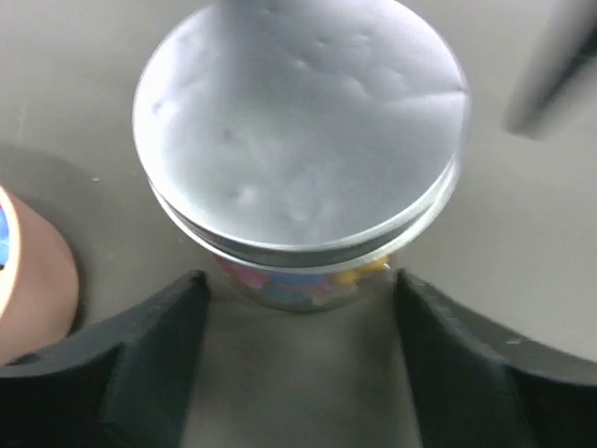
Comparing the point at (x=401, y=212) and the point at (x=266, y=386), the smaller distance from the camera belongs to the point at (x=401, y=212).
For the point at (x=501, y=273) versus the point at (x=517, y=425), the deeper object is the point at (x=501, y=273).
Of the pair the point at (x=356, y=258) and the point at (x=525, y=155), the one farther out is the point at (x=525, y=155).
The z-distance from the camera to the point at (x=28, y=395) is 53 mm.
The point at (x=28, y=395) lies at a distance from the point at (x=525, y=155) of about 182 mm.
